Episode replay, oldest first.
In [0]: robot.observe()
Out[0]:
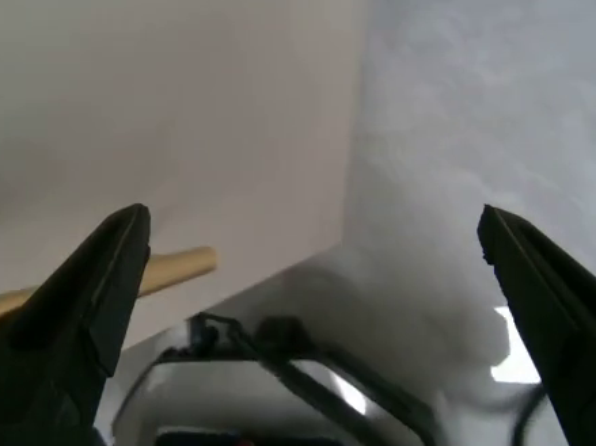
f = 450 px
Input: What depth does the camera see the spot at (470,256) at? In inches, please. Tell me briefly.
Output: It's roughly 25.9 inches from the lens.
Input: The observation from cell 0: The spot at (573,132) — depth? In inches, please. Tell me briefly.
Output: 23.7 inches from the camera.
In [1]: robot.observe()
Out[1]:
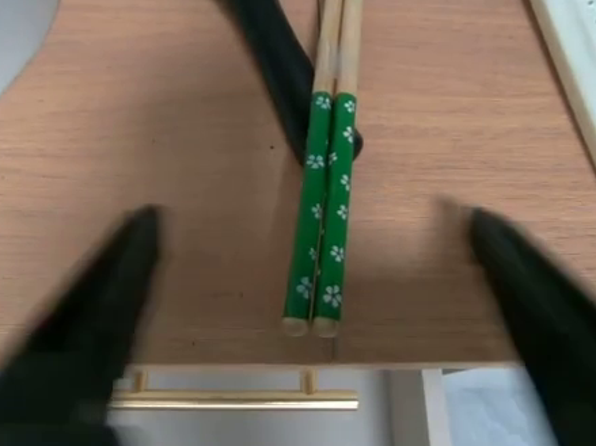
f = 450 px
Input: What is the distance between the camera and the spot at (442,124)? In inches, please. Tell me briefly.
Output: Around 6.3 inches.
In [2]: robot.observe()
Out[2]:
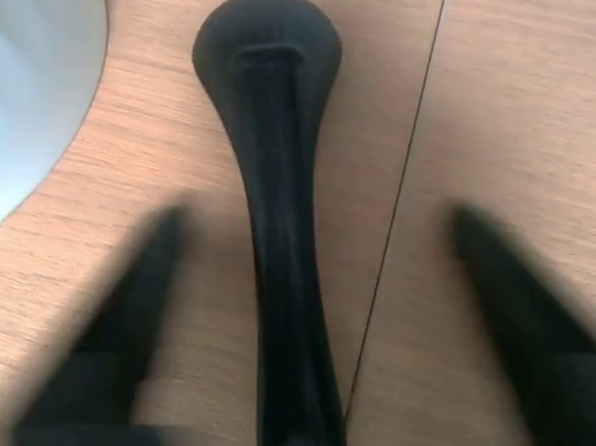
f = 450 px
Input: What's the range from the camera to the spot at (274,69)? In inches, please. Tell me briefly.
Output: About 5.5 inches.
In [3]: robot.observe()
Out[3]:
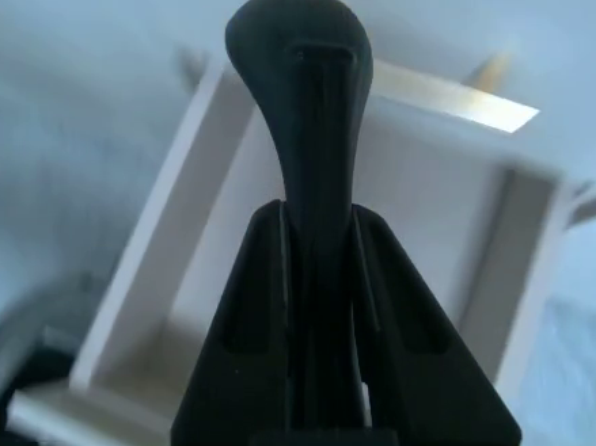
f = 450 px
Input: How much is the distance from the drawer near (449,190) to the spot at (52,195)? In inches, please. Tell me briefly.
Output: About 31.0 inches.
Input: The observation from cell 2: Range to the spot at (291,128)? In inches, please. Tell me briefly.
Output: The spot at (291,128) sits about 5.3 inches away.
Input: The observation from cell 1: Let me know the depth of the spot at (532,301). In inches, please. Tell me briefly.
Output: That's 3.8 inches.
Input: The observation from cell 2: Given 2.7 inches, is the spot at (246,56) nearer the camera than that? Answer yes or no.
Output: no
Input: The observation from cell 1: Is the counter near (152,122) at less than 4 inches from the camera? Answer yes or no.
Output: no
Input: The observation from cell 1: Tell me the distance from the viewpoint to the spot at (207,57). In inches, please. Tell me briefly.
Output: 7.0 inches, roughly.
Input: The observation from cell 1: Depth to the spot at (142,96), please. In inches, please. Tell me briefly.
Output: Its depth is about 6.6 inches.
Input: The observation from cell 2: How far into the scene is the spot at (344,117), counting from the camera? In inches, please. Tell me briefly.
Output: Looks like 5.9 inches.
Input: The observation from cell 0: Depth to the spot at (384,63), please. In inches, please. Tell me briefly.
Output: Somewhere near 26.0 inches.
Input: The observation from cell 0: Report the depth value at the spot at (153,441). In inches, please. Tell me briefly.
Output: It's roughly 22.1 inches from the lens.
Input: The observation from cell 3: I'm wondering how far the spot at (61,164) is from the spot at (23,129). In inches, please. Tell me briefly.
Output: That's roughly 4.9 inches.
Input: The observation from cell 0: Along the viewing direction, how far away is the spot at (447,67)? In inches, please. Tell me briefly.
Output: It's roughly 25.0 inches from the lens.
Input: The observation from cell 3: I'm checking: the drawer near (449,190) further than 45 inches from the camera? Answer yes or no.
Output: no
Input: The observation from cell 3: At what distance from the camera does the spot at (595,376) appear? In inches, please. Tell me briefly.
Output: 29.3 inches.
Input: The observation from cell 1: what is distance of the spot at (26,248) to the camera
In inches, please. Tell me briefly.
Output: The depth is 5.5 inches.
